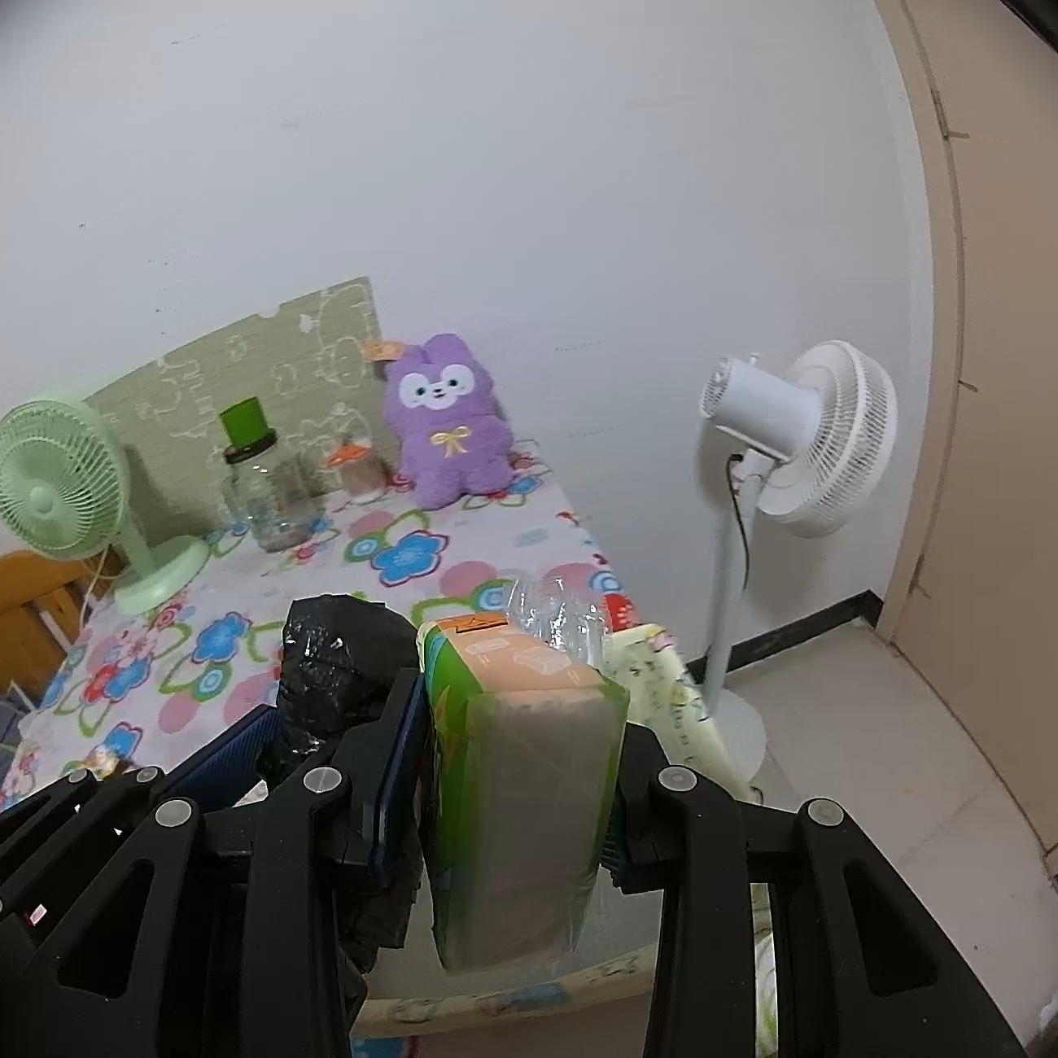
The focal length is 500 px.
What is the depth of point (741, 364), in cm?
56.1
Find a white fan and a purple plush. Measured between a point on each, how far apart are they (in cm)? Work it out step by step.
White fan: at (815, 427), depth ≈ 55.1 cm
Purple plush: at (440, 405), depth ≈ 56.8 cm
Difference in the image plane ≈ 48.8 cm
Depth difference = 56.8 - 55.1 = 1.7 cm
Total distance = √(difference in the image plane² + depth difference²) = √(48.8² + 1.7²) = 48.8 cm
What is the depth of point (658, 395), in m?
0.721
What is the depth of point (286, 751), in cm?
12.4
